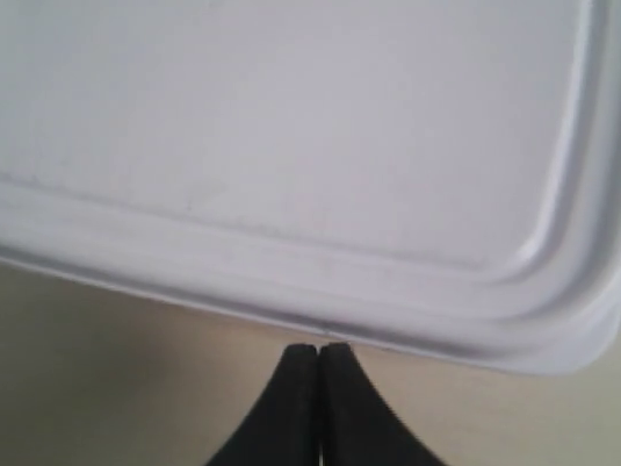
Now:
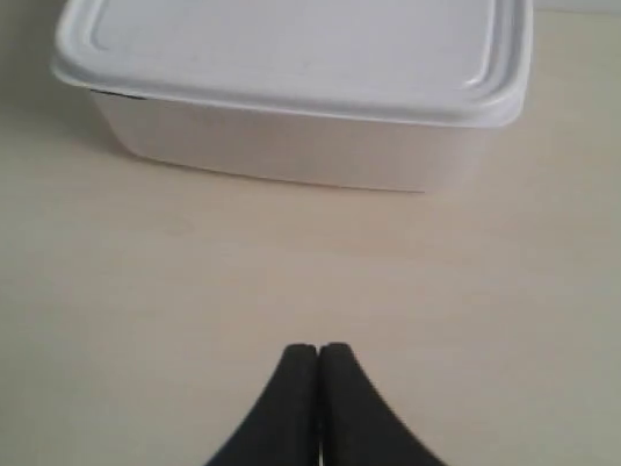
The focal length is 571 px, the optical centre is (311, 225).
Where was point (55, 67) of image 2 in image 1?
out of view
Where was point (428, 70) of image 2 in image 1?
out of view
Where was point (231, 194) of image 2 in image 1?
out of view
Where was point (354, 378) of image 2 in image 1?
on the gripper
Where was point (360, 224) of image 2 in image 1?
out of view
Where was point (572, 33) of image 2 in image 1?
out of view
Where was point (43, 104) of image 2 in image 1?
out of view
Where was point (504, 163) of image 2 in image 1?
out of view
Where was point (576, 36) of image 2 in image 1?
out of view
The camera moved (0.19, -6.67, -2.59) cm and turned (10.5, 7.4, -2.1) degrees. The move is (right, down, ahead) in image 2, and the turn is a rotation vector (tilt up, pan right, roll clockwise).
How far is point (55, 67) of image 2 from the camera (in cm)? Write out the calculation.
Same point in image 1: out of view, so can't triangulate
Depth ≈ 25.1 cm
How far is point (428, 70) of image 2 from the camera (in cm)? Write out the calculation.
Same point in image 1: out of view, so can't triangulate
Depth ≈ 23.3 cm
